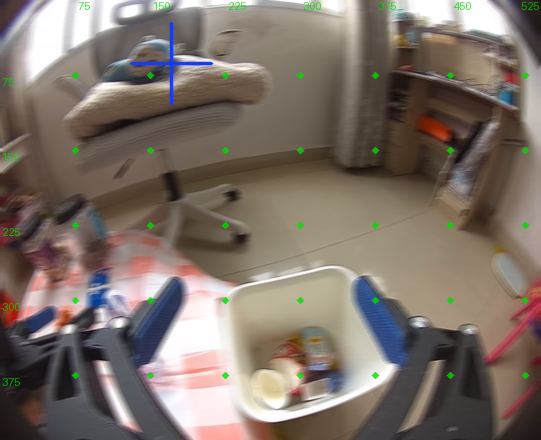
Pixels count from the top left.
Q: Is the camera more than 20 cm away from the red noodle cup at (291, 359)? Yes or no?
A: Yes.
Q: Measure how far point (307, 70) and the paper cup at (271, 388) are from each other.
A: Approx. 143.5 cm.
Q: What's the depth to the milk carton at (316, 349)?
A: Approx. 38.8 cm.
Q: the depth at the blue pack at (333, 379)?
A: Approx. 33.2 cm.
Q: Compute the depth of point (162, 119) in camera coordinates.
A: Approx. 38.1 cm.
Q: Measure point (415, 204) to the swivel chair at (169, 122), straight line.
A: Approx. 117.3 cm.
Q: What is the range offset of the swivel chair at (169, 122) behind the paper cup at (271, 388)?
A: Approx. 9.8 cm.
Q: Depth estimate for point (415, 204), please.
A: Approx. 94.9 cm.
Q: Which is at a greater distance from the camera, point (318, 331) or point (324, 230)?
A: Point (324, 230).
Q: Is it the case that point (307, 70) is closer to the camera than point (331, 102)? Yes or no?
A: Yes.
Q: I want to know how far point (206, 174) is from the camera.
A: Approx. 122.8 cm.
